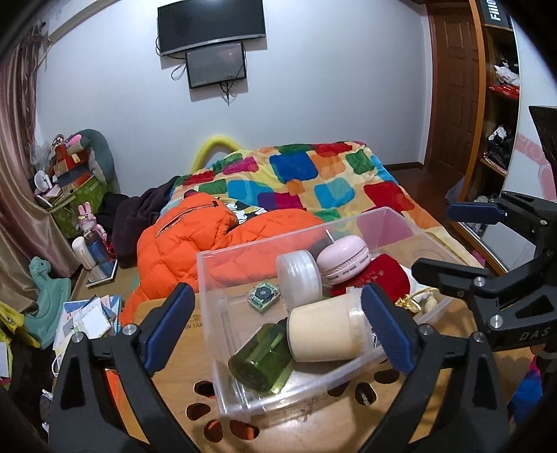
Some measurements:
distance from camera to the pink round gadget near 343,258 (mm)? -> 214 mm, roughly.
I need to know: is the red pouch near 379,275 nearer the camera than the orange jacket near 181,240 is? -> yes
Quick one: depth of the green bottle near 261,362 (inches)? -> About 5.3 in.
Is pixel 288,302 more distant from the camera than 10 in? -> no
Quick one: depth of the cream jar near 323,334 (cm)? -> Its depth is about 14.7 cm.
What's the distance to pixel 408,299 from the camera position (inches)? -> Roughly 6.5 in.
